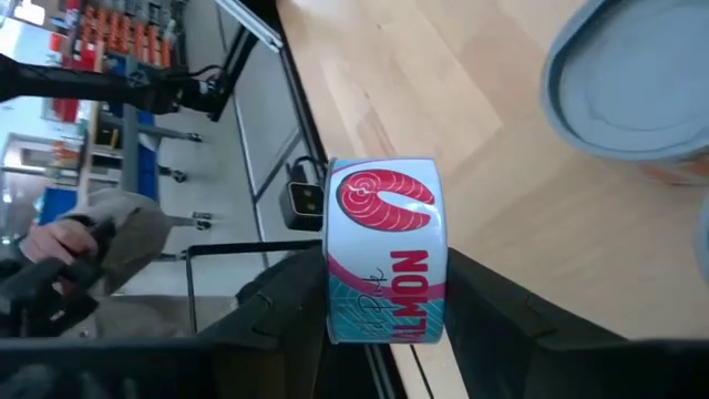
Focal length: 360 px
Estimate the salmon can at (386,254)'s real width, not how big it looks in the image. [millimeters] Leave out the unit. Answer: 32
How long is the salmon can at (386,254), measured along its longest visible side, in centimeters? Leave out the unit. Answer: 5.3
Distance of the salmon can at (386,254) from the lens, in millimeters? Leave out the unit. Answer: 92
